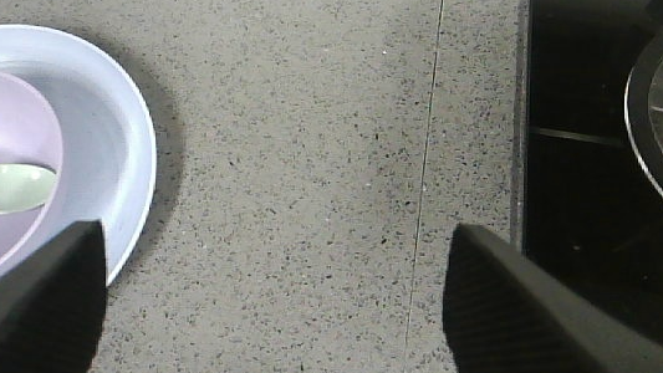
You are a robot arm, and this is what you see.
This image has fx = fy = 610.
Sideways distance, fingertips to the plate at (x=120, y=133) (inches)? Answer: Left by 4.0 inches.
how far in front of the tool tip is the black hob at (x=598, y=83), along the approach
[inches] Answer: 11.3 inches.
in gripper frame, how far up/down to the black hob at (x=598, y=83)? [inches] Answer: Down by 2.3 inches.
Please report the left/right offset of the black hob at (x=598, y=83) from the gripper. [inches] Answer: Right by 8.4 inches.
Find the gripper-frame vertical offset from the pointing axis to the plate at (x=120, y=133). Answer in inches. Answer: Down by 3.3 inches.
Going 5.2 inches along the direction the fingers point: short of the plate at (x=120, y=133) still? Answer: Yes.
